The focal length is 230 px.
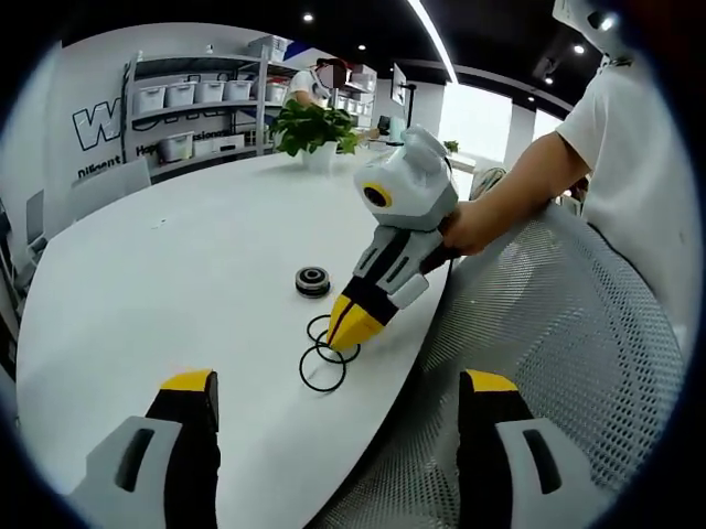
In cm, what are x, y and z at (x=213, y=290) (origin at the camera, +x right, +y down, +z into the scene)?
(-17.6, 2.8, 26.7)

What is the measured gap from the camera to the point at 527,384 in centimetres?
10.5

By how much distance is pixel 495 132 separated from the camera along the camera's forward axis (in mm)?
4017

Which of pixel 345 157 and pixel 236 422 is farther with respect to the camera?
pixel 345 157

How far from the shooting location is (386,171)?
6.40 inches

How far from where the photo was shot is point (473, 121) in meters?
4.165

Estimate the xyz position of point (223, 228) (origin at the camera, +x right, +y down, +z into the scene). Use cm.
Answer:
(-24.7, -8.0, 40.9)

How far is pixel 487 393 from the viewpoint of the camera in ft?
0.249

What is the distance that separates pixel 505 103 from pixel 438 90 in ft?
5.672

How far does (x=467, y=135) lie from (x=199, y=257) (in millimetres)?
6056

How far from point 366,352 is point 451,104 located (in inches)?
245.59

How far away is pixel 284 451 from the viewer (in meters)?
0.132

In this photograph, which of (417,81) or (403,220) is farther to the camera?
(417,81)

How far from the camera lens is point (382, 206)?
0.191 meters

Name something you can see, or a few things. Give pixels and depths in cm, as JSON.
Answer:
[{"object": "potted plant", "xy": [311, 125], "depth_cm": 75.1}]

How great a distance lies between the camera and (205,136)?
2.093 m

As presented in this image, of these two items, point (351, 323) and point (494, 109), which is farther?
point (494, 109)

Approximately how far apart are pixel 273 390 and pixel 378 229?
0.611 ft
